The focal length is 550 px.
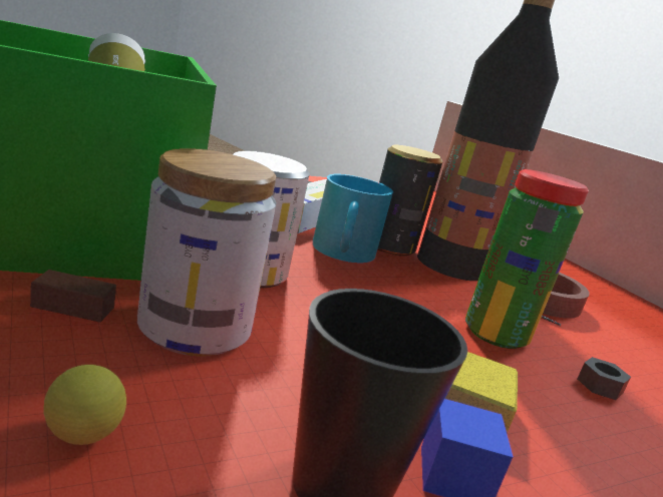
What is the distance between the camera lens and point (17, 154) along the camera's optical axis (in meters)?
0.393

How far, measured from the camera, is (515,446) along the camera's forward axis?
364mm

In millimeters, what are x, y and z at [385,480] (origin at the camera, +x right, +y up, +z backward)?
(25, -109, -259)

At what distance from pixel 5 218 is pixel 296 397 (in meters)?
0.261

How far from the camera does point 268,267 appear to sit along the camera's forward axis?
1.600 feet

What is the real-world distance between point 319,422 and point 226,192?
0.152 m

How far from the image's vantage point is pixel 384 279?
1.925 ft

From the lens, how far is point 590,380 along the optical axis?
459 millimetres

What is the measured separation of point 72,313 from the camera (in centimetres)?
38.3

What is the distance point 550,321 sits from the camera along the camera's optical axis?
57.4 cm

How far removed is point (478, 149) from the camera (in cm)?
59.3

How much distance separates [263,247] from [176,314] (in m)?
0.072

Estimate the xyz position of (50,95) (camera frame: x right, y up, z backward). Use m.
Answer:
(-0.202, 0.110, -0.385)

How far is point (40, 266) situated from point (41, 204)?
0.171ft

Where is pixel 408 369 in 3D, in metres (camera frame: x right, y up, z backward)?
(0.032, -0.050, -0.229)

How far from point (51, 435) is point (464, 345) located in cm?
21.6

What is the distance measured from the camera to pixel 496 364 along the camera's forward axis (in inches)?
16.06

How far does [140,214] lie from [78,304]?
0.091 meters
